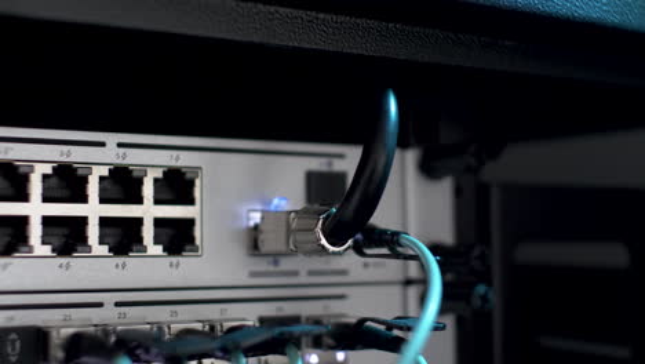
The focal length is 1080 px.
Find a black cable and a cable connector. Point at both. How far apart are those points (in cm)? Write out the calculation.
Black cable: pixel (367, 178), depth: about 25.0 cm
Cable connector: pixel (381, 243), depth: about 27.7 cm
Offset across the image: about 1.7 cm
Depth offset = 27.7 - 25.0 = 2.7 cm
Straight-line distance = sqrt(offset across the image^2 + depth offset^2) = sqrt(1.7^2 + 2.7^2) = 3.2 cm
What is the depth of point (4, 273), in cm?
26.2
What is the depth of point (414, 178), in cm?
32.5
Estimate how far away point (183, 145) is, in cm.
28.6
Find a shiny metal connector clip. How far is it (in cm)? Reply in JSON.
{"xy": [312, 232], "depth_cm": 26.7}
